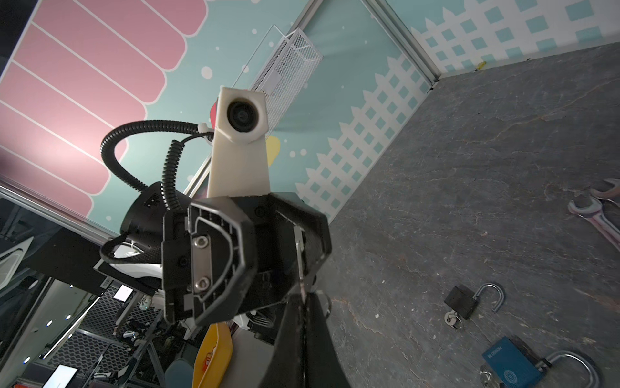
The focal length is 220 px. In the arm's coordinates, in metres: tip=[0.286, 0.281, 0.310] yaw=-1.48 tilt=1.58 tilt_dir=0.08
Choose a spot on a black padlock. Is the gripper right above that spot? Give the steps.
Black padlock: pixel (461, 302)
Spot straight below the gripper: (302, 309)
Gap right in the picture ≈ 0.007 m
Gap up in the picture ≈ 0.137 m
Picture right, in the arm's axes = (cos(yaw), sin(yaw)) = (cos(-1.48), sin(-1.48)) = (0.091, -0.996)
Picture up, in the arm's axes = (-sin(yaw), cos(yaw)) = (0.996, 0.091)
Move = gap right · picture right + gap up · picture up = 0.007 · (0.091, -0.996) + 0.137 · (0.996, 0.091) = (0.137, 0.005) m
Target = tip + move = (0.286, 0.281) + (0.137, 0.005) = (0.423, 0.286) m
Length of the move = √(0.137² + 0.005²) = 0.137 m
Lined up (within 0.02 m)? 0.137 ≥ 0.02, so no
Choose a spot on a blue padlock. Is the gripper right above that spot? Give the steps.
Blue padlock: pixel (509, 366)
Spot straight below the gripper: (302, 309)
Gap right in the picture ≈ 0.012 m
Gap up in the picture ≈ 0.062 m, ignoring height (the point only appears below the landing spot because of the viewpoint)
Picture right, in the arm's axes = (cos(yaw), sin(yaw)) = (cos(-1.48), sin(-1.48)) = (0.091, -0.996)
Picture up, in the arm's axes = (-sin(yaw), cos(yaw)) = (0.996, 0.091)
Move = gap right · picture right + gap up · picture up = 0.012 · (0.091, -0.996) + 0.062 · (0.996, 0.091) = (0.063, -0.006) m
Target = tip + move = (0.286, 0.281) + (0.063, -0.006) = (0.349, 0.275) m
Length of the move = √(0.063² + (-0.006)²) = 0.063 m
Lined up (within 0.02 m)? 0.063 ≥ 0.02, so no
